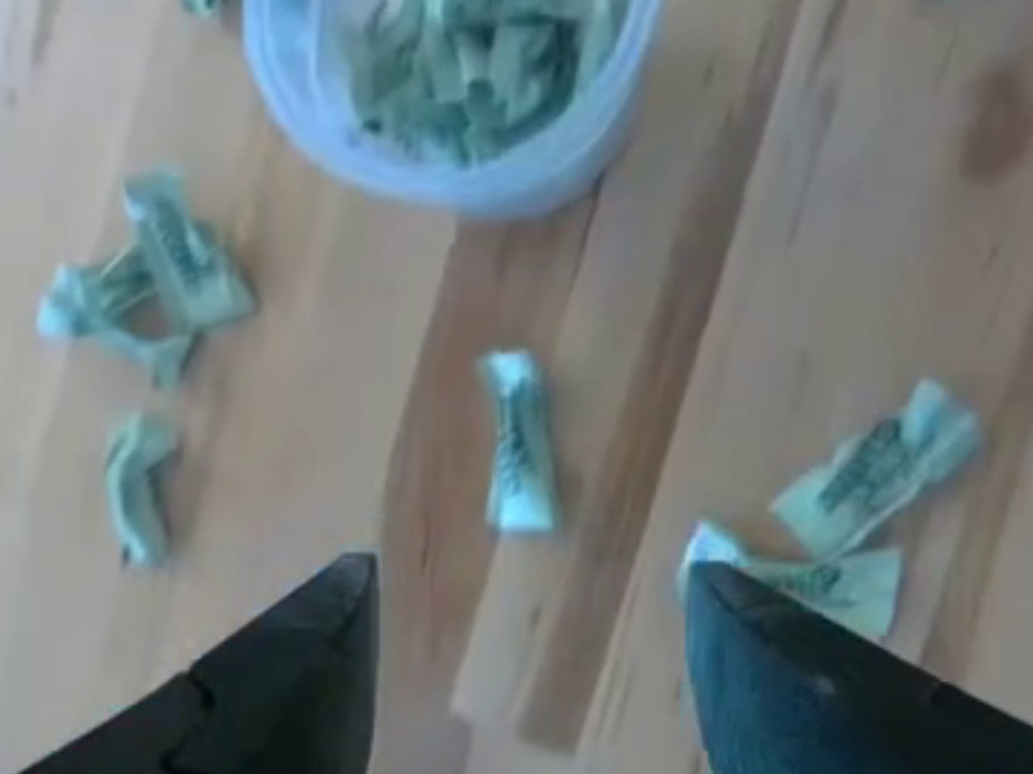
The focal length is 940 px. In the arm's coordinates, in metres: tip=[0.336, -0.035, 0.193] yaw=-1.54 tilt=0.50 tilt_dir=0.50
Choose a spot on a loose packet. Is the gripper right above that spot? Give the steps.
Loose packet: pixel (513, 441)
Going straight down, the gripper lands at: (643, 564)
Error right in the picture ≈ -0.039 m
Error up in the picture ≈ 0.040 m
Picture right, in the arm's axes = (cos(yaw), sin(yaw)) = (cos(-1.54), sin(-1.54)) = (0.031, -1.000)
Picture up, in the arm's axes = (-sin(yaw), cos(yaw)) = (1.000, 0.031)
Move = error right × picture right + error up × picture up = -0.039 × (0.031, -1.000) + 0.040 × (1.000, 0.031) = (0.039, 0.040) m
New position = tip + move = (0.336, -0.035) + (0.039, 0.040) = (0.375, 0.005) m
Distance to move = √(0.039² + 0.040²) = 0.056 m
Lined up (within 0.02 m)? 0.056 ≥ 0.02, so no
